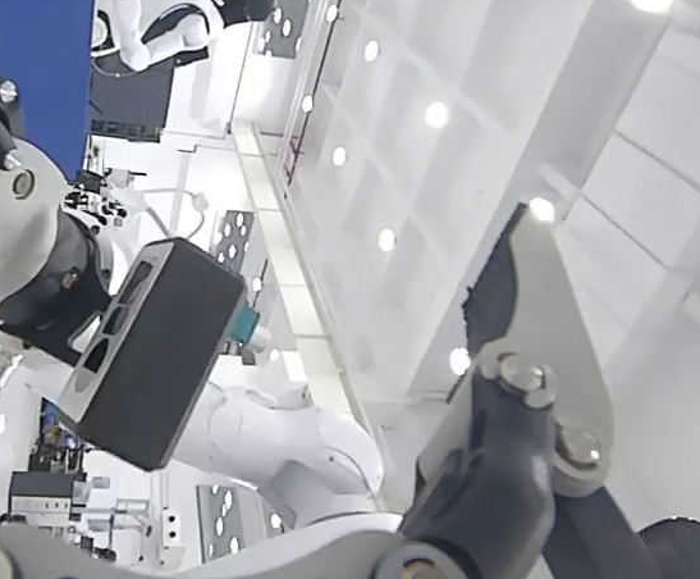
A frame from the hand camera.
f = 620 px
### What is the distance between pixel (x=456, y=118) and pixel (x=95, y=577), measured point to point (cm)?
941.0 cm

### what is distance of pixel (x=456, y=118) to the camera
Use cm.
901.8 cm

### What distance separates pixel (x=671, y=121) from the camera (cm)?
835.1 cm

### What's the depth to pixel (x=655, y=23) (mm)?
8440 mm

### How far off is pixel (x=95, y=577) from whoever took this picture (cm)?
6.2 cm

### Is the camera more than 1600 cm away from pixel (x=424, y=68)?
No

